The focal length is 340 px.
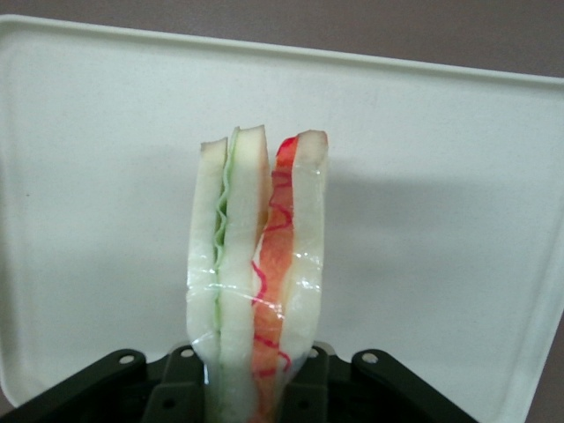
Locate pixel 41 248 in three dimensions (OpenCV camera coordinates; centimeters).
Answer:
(-15.9, 2.1, 22.2)

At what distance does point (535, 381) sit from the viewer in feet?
0.834

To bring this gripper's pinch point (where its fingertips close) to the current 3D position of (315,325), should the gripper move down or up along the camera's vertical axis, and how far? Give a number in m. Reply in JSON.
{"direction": "up", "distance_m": 0.019}

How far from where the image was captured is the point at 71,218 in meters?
0.218

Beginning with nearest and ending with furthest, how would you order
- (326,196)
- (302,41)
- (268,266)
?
(268,266) → (302,41) → (326,196)

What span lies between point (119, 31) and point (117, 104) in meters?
0.040

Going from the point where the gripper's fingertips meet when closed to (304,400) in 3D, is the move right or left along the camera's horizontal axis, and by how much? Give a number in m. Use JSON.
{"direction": "right", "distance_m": 0.017}

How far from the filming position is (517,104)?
0.204 metres

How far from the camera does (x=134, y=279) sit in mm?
229

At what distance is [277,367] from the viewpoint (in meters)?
0.099

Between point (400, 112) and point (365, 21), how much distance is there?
0.055 metres

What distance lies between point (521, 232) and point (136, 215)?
9.92 inches

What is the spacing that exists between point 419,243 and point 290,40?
0.150 meters

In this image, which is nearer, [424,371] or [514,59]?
[514,59]

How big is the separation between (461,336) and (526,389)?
0.237ft

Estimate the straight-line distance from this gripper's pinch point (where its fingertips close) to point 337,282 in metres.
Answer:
0.084

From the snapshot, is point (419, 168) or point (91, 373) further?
point (419, 168)

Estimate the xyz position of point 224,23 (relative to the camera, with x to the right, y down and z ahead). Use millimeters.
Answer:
(-34, -109, 191)

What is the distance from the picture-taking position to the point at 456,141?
0.686 ft

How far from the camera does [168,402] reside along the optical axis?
87 mm

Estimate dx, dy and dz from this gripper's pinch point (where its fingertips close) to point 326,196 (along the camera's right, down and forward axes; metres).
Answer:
(0.039, -0.065, 0.053)

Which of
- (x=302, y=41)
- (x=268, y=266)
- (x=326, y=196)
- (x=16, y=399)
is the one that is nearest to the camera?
(x=268, y=266)

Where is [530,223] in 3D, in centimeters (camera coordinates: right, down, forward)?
(16.1, 0.5, 22.3)

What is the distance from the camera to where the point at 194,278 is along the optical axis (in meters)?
0.107

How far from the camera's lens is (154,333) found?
24.0 centimetres

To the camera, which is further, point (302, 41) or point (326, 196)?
point (326, 196)

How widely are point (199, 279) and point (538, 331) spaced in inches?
10.15
